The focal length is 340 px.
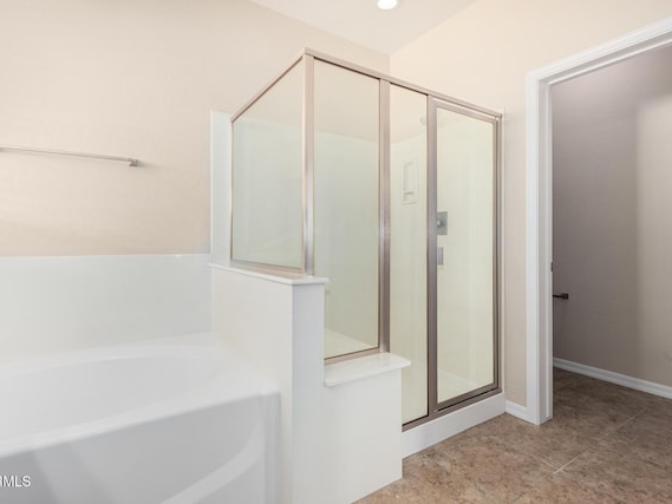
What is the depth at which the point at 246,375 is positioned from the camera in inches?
56.7

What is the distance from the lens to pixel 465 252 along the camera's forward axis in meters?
2.19

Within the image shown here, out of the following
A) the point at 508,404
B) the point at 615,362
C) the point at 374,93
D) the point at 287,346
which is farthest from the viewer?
the point at 615,362

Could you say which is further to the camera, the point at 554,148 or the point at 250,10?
the point at 554,148

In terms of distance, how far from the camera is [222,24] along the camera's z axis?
2133mm

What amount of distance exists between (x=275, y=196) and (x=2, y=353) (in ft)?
4.93

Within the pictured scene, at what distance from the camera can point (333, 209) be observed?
1779 mm

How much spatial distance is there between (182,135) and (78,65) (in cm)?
57

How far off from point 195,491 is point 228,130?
6.15ft

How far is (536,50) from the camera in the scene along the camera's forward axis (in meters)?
1.99

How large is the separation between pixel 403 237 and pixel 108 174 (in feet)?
5.33

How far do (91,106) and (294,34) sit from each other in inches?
56.2

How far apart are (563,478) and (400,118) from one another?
1.82m

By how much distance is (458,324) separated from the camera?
2.16 meters

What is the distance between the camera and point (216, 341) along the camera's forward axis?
6.43 feet

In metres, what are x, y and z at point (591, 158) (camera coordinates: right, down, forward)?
(1.92, -0.71, 2.67)

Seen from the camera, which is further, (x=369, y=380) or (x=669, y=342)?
(x=669, y=342)

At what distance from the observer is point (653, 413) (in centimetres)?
209

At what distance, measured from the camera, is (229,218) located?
85.4 inches

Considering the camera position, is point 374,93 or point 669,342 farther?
point 669,342

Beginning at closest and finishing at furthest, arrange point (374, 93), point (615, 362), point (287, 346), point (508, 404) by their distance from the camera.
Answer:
point (287, 346) → point (374, 93) → point (508, 404) → point (615, 362)

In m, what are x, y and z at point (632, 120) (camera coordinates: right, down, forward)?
(2.04, -0.90, 2.44)

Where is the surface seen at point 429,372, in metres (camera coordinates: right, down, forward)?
(0.50, 0.65, 1.87)
